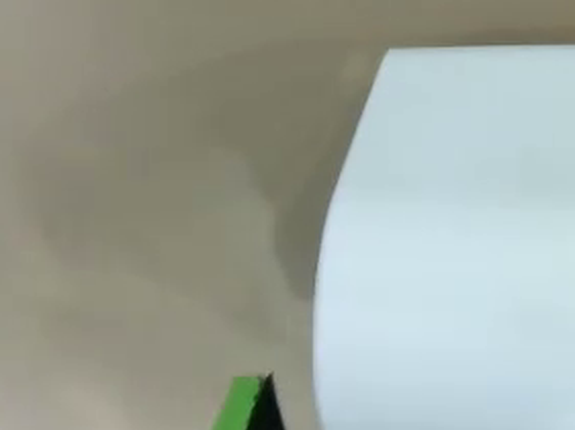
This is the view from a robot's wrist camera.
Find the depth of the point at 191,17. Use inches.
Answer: 5.3 in
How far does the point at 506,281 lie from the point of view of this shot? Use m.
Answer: 0.071 m
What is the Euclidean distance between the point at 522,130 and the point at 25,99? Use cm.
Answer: 11.1 cm
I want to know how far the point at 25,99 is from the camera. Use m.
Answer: 0.155 m
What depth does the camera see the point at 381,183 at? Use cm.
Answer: 8.0 cm
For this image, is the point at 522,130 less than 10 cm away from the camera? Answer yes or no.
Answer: yes
